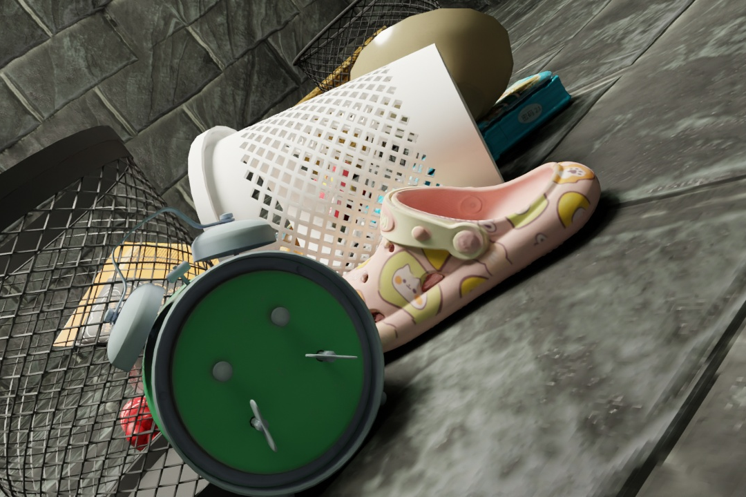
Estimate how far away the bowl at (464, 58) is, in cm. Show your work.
Edge pixels: (365, 47), (504, 91)
Actual size ≈ 13.6 cm
Size in pixels = √((504 - 365)² + (91 - 47)²) = 146 px
Focal length ≈ 630 px
Depth = focal length × actual size / size in pixels = 630 × 13.6 / 146 = 58.7 cm
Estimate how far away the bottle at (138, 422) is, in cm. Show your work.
Edge pixels: (128, 400), (146, 445)
Actual size ≈ 4.9 cm
Size in pixels = √((146 - 128)² + (445 - 400)²) = 48 px
Depth = focal length × actual size / size in pixels = 630 × 4.9 / 48 = 64.3 cm
